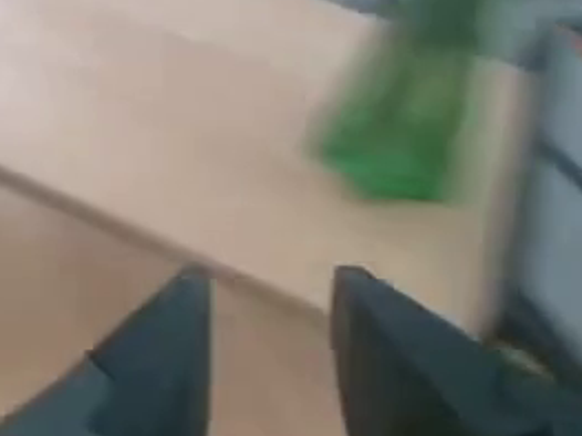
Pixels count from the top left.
What's the 3D distance pixel x=368, y=140 to pixel x=1, y=275, in cm? approximately 22.6 cm
Can you measure pixel x=275, y=187 to pixel x=503, y=370, in cm? approximately 21.2 cm
Give me the depth of pixel x=503, y=370. (in cm) approximately 7.6 cm
So is pixel x=1, y=275 further from the camera than 20 cm, would you say? yes
Which has the lower depth value, pixel x=40, y=23 or pixel x=87, y=175? pixel x=87, y=175
please estimate depth for pixel x=437, y=255
(in cm) approximately 28.8 cm
Compute the depth of pixel x=275, y=187 in camera coordinates. (in cm) approximately 28.5 cm
How far is pixel x=368, y=140 from where the picture was taken, in cm? approximately 29.7 cm
